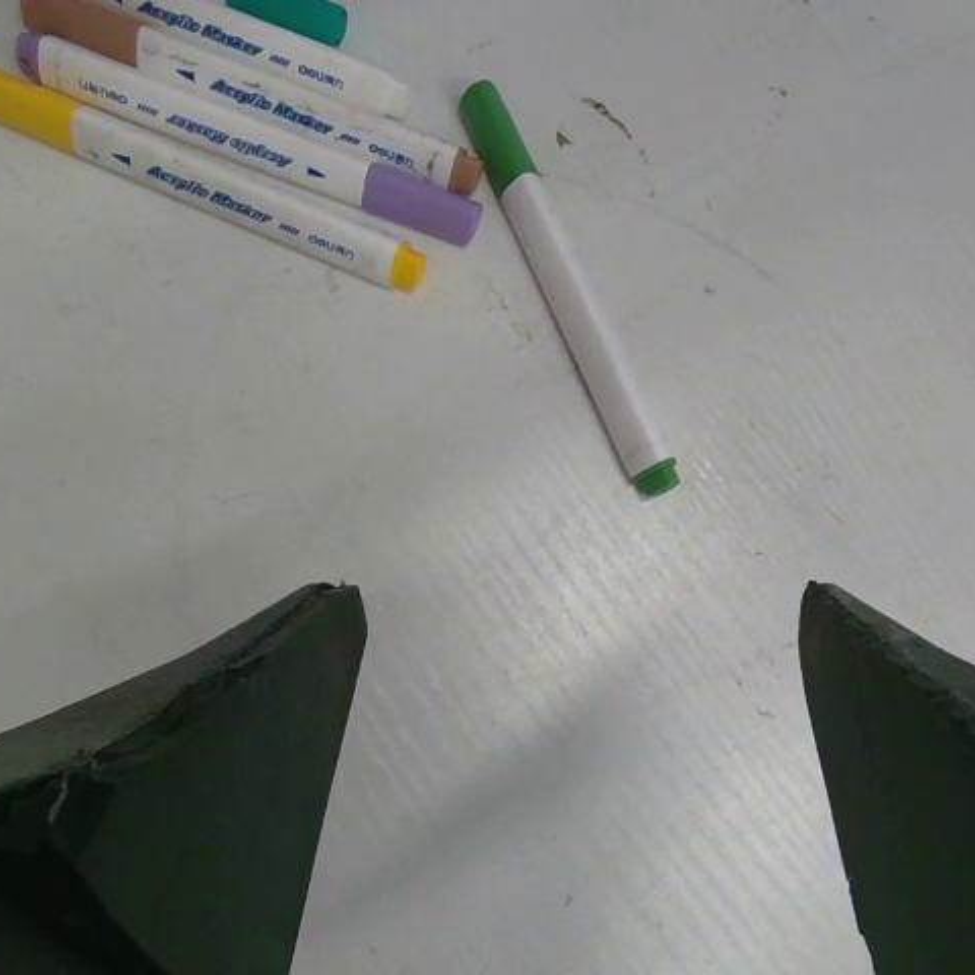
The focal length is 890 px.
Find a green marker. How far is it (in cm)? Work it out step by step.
Pixel: (498, 143)
Endpoints: (470, 88), (663, 493)
Size in pixels = sqrt((663 - 470)^2 + (493 - 88)^2) = 449 px
True size ≈ 12.3 cm
Depth = focal length * true size / size in pixels = 890 * 12.3 / 449 = 24.4 cm
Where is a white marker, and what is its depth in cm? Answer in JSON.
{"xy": [31, 110], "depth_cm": 21.8}
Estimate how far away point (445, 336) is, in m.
0.234
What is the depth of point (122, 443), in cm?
21.4
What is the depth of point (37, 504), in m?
0.208
